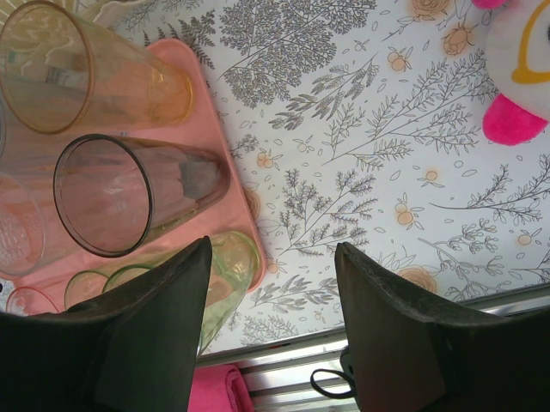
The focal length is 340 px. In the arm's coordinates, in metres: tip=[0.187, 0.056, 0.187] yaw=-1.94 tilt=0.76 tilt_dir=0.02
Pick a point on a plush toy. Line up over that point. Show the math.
Plush toy: pixel (518, 40)
Going straight down, the gripper lands at: (340, 194)
Error right in the image ≈ 0.115 m
Error up in the image ≈ 0.109 m
Image right, in the arm's axes = (cos(yaw), sin(yaw)) = (cos(-1.94), sin(-1.94)) = (-0.361, -0.933)
Image up, in the arm's axes = (-sin(yaw), cos(yaw)) = (0.933, -0.361)
Move = error right * image right + error up * image up = 0.115 * (-0.361, -0.933) + 0.109 * (0.933, -0.361) = (0.060, -0.147) m
Goal = tip + move = (0.187, 0.056) + (0.060, -0.147) = (0.247, -0.091) m
Length of the move = sqrt(0.060^2 + (-0.147)^2) = 0.159 m
Lined up already (within 0.02 m)? 0.159 >= 0.02, so no
